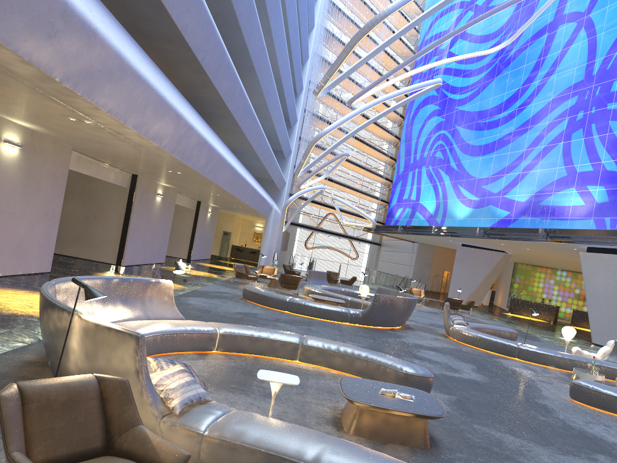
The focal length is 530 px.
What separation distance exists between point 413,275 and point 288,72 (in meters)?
25.4

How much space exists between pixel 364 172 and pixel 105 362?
57.1 m

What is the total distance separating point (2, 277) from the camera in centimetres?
1208

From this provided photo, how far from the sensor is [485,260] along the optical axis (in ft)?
118

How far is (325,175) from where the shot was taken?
116 feet

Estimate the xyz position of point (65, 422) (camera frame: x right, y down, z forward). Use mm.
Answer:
(-1529, 1085, 3358)

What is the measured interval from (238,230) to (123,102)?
37.3 metres

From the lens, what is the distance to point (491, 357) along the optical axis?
1353 centimetres

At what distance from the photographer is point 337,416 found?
6262mm

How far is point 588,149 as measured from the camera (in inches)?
982

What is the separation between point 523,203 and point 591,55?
775 cm

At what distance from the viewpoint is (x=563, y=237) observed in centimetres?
2451

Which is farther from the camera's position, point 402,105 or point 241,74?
point 402,105

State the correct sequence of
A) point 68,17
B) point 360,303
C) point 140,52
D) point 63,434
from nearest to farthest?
point 63,434 < point 68,17 < point 140,52 < point 360,303

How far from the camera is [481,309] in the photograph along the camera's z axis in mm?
34702

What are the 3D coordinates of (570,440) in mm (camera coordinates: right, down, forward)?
(3467, 2526, 7056)

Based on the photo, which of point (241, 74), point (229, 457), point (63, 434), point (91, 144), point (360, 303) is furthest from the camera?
point (241, 74)

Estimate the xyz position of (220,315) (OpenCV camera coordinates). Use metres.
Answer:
(-2.02, 1.51, 12.28)

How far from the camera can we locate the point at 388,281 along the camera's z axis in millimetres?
57786

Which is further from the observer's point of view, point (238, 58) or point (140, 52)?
point (238, 58)

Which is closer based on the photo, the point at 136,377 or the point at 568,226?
the point at 136,377

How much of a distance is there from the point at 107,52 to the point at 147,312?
3794 millimetres

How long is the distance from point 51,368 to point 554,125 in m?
28.0
